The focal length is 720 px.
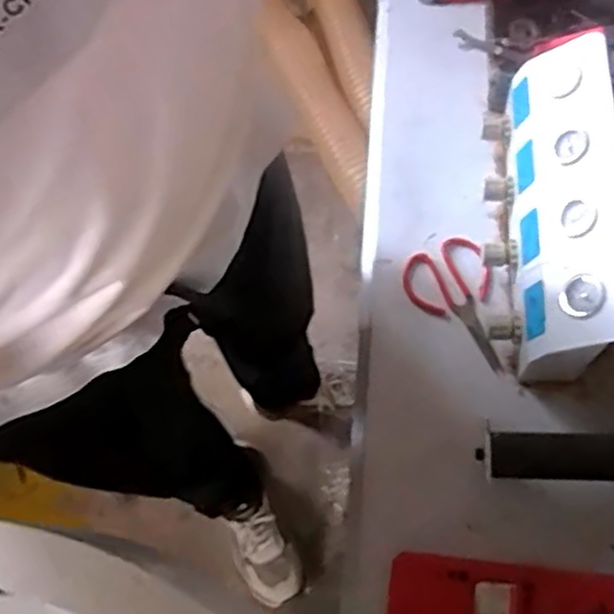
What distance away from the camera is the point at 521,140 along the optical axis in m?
0.813

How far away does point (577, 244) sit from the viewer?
719 mm

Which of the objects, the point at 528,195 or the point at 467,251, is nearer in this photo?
the point at 528,195

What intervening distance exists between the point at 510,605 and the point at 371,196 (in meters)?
0.514

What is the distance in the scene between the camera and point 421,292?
870 mm

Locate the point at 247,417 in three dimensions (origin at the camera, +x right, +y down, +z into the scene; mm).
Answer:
(-99, 199, 1392)

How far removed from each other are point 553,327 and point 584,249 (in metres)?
0.088

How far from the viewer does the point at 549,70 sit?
80.1 centimetres

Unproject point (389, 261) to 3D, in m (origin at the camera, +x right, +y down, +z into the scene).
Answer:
(0.109, -0.059, 0.900)

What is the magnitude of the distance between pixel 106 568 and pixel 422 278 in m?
0.539

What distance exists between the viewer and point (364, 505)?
80.5 centimetres

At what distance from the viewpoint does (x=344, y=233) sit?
5.014ft

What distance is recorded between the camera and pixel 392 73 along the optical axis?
101.9 centimetres

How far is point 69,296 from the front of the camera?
1.149ft

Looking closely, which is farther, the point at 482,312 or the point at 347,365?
the point at 347,365

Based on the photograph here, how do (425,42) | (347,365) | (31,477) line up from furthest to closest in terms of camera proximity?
1. (347,365)
2. (425,42)
3. (31,477)

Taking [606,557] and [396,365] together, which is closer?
[606,557]

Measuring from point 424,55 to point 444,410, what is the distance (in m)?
0.531

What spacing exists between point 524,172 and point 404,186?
18.5 centimetres

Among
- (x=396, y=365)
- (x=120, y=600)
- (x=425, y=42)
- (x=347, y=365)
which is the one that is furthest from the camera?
(x=347, y=365)

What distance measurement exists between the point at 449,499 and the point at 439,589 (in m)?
0.091

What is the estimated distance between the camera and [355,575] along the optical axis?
79.1 cm

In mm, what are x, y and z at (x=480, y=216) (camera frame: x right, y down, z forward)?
(227, -118, 900)
